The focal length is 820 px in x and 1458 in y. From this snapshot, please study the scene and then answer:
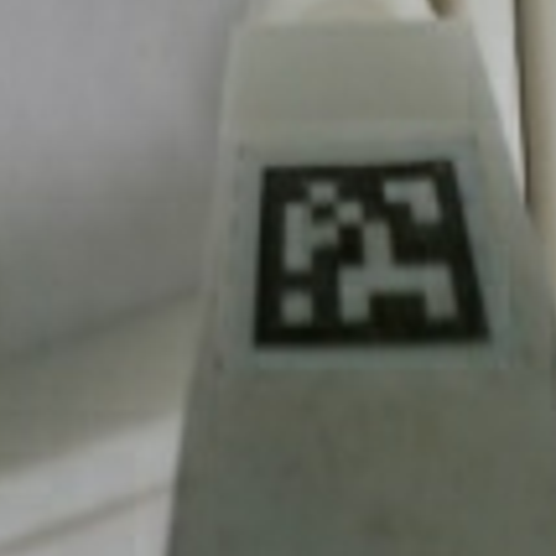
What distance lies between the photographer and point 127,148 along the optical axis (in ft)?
0.49

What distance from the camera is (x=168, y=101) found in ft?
0.48

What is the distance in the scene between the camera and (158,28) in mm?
144

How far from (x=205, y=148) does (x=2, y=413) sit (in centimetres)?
4.3

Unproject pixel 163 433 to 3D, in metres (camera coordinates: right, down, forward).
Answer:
(-0.018, 0.014, 0.131)

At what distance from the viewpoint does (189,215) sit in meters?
0.15

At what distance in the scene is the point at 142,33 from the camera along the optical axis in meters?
0.14

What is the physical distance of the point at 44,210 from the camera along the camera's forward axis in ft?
0.49

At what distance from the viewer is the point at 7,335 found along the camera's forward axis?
0.16 m

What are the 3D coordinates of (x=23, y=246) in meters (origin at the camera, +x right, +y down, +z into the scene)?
(-0.047, -0.003, 0.152)

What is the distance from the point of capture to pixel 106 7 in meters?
0.14

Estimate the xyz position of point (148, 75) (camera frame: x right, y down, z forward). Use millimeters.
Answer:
(-23, -20, 145)

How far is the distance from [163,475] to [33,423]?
0.077 feet

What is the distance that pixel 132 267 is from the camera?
153mm
